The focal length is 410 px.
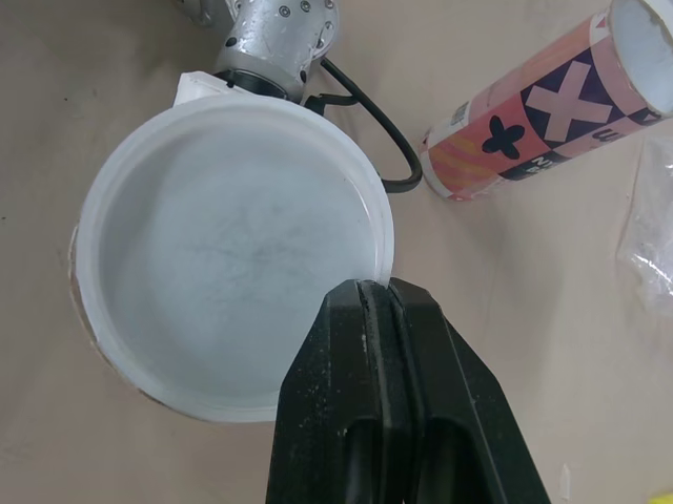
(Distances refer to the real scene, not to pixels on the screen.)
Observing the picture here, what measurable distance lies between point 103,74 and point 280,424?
0.230 m

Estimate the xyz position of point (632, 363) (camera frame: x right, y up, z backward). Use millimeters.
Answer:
(284, -107, -393)

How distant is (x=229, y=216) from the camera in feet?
0.338

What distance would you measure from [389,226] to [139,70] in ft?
0.653

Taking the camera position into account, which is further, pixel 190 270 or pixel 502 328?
pixel 502 328

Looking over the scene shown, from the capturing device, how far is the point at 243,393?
0.096 metres

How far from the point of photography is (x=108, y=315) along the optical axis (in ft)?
0.280

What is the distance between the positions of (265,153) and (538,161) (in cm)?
20.2

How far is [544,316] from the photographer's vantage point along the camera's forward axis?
1.125ft

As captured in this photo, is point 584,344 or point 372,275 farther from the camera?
point 584,344

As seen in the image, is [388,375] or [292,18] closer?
[388,375]

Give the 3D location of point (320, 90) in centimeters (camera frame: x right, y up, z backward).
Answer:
(-1.2, 10.8, -27.3)

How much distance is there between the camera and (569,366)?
34.8 centimetres

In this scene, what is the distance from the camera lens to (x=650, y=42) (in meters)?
0.202

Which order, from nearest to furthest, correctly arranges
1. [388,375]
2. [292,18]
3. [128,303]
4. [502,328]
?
[388,375] < [128,303] < [292,18] < [502,328]

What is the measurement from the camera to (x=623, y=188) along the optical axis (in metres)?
0.435

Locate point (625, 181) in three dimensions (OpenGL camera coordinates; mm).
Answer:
(309, 78, -440)

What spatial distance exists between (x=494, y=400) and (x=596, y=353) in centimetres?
38.1

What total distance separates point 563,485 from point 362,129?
0.315 m

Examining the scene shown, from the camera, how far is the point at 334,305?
0.246 ft

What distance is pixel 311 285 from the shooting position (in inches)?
4.21

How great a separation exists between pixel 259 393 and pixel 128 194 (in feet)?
0.176

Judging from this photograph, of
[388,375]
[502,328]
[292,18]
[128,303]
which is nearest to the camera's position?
[388,375]
